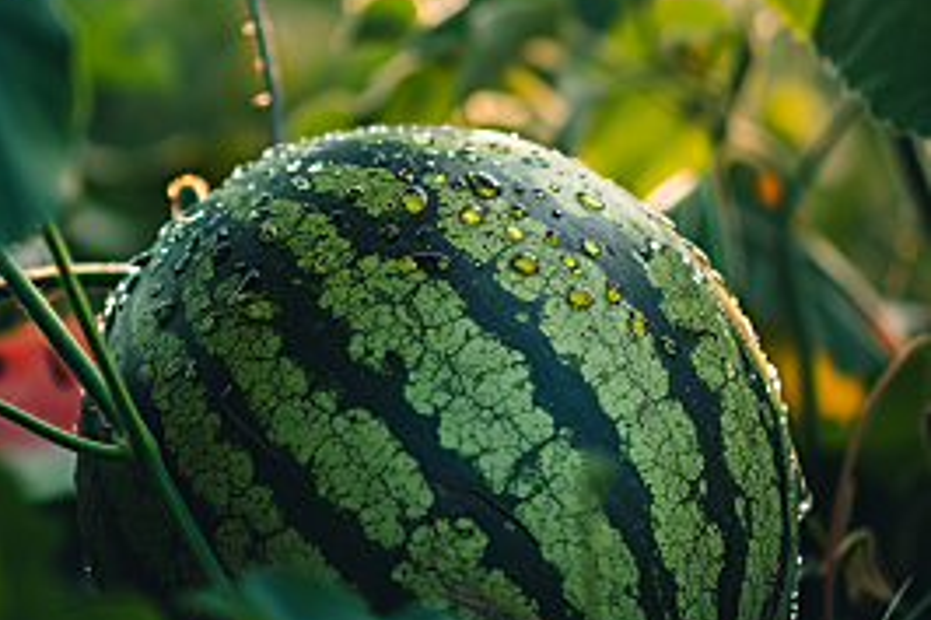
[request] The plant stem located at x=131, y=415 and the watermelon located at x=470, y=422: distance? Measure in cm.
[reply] Around 11.8 centimetres.
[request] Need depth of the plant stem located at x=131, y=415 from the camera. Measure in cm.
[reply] Around 54.9 centimetres.
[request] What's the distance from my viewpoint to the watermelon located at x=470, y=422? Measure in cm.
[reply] Around 57.6 centimetres.
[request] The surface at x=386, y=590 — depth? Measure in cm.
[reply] Around 56.3 centimetres.
